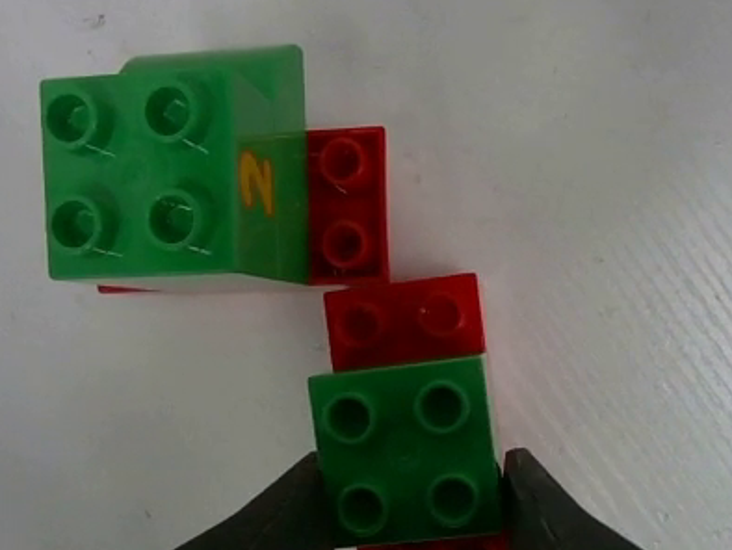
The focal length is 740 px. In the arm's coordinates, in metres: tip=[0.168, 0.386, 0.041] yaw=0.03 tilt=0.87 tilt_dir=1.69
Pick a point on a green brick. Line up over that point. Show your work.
Green brick: pixel (402, 432)
Going straight down, the gripper lands at: (419, 466)
Gap right in the image: about -0.001 m
Gap up in the image: about 0.009 m
Image right, in the arm's axes = (cos(yaw), sin(yaw)) = (cos(0.03), sin(0.03)) = (1.000, 0.030)
Image up, in the arm's axes = (-sin(yaw), cos(yaw)) = (-0.030, 1.000)
Move = gap right * image right + gap up * image up = -0.001 * (1.000, 0.030) + 0.009 * (-0.030, 1.000) = (-0.001, 0.009) m
New position = tip + move = (0.168, 0.386) + (-0.001, 0.009) = (0.167, 0.395) m
Distance to move = sqrt((-0.001)^2 + 0.009^2) = 0.009 m
Lined up before the move (within 0.02 m)? 0.009 < 0.02, so yes
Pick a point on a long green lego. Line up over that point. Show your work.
Long green lego: pixel (175, 153)
Going straight down, the gripper lands at: (419, 466)
Gap right in the image: about -0.030 m
Gap up in the image: about 0.054 m
Image right, in the arm's axes = (cos(yaw), sin(yaw)) = (cos(0.03), sin(0.03)) = (1.000, 0.030)
Image up, in the arm's axes = (-sin(yaw), cos(yaw)) = (-0.030, 1.000)
Move = gap right * image right + gap up * image up = -0.030 * (1.000, 0.030) + 0.054 * (-0.030, 1.000) = (-0.032, 0.053) m
New position = tip + move = (0.168, 0.386) + (-0.032, 0.053) = (0.136, 0.439) m
Distance to move = sqrt((-0.032)^2 + 0.053^2) = 0.062 m
Lined up before the move (within 0.02 m)? 0.062 >= 0.02, so no
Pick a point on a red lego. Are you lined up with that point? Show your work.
Red lego: pixel (415, 320)
Going straight down, the gripper lands at: (419, 466)
Gap right in the image: about 0.000 m
Gap up in the image: about 0.029 m
Image right, in the arm's axes = (cos(yaw), sin(yaw)) = (cos(0.03), sin(0.03)) = (1.000, 0.030)
Image up, in the arm's axes = (-sin(yaw), cos(yaw)) = (-0.030, 1.000)
Move = gap right * image right + gap up * image up = 0.000 * (1.000, 0.030) + 0.029 * (-0.030, 1.000) = (-0.001, 0.029) m
New position = tip + move = (0.168, 0.386) + (-0.001, 0.029) = (0.167, 0.415) m
Distance to move = sqrt((-0.001)^2 + 0.029^2) = 0.029 m
Lined up (within 0.02 m)? 0.029 >= 0.02, so no
